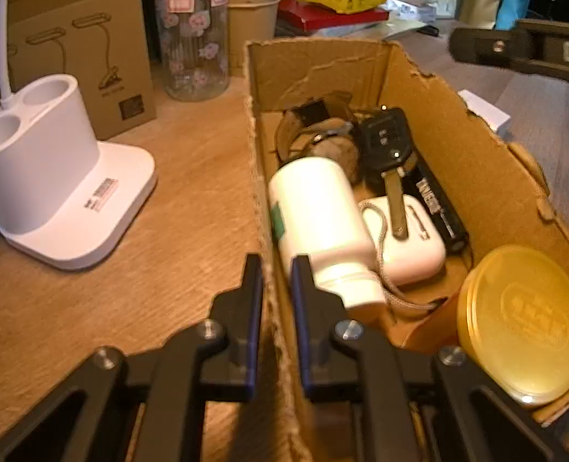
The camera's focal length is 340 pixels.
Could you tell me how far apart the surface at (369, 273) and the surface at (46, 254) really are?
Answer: about 16.7 cm
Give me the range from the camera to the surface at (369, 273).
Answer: about 13.0 cm
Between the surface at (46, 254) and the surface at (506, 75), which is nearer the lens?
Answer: the surface at (46, 254)
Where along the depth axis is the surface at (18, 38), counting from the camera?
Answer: about 13.9 cm
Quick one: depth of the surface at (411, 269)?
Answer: about 15.3 cm
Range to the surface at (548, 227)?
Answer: about 11.4 cm
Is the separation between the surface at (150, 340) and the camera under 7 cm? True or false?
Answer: false
